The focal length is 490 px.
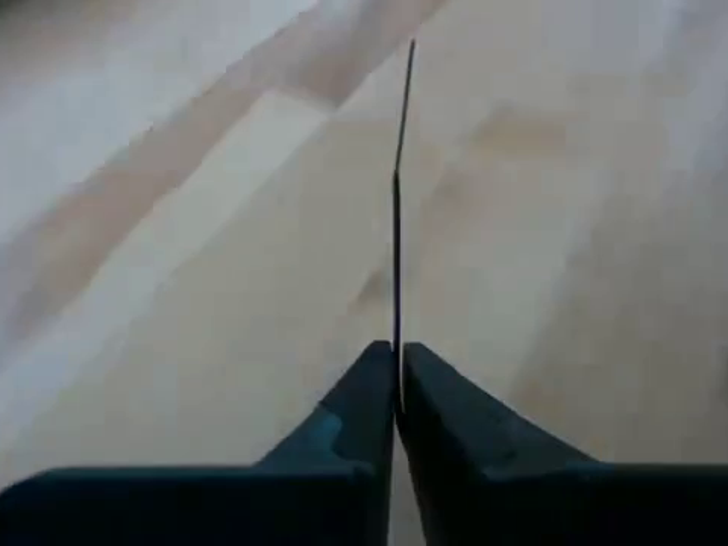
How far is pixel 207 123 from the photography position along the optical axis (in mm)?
172

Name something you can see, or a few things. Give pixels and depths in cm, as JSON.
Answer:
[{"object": "thin black strip", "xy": [396, 243], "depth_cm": 14.6}]

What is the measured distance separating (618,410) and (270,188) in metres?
0.116

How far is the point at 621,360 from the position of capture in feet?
0.420

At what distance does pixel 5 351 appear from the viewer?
0.399ft

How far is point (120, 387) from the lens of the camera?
0.387ft

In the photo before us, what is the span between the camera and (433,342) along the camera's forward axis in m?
0.129

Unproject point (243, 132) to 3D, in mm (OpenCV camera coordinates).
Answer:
(-42, -49, 170)

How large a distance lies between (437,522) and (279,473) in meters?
0.051

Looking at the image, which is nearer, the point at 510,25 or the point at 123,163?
the point at 123,163

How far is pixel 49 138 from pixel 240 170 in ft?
0.227

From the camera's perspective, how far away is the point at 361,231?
14.8cm

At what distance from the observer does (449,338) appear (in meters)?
0.129

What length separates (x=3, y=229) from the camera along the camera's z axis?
143mm

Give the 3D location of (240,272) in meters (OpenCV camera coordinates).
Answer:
(-0.035, 0.000, 0.138)

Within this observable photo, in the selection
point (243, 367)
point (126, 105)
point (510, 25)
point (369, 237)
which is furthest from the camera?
point (510, 25)

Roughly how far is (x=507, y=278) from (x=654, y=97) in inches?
4.33
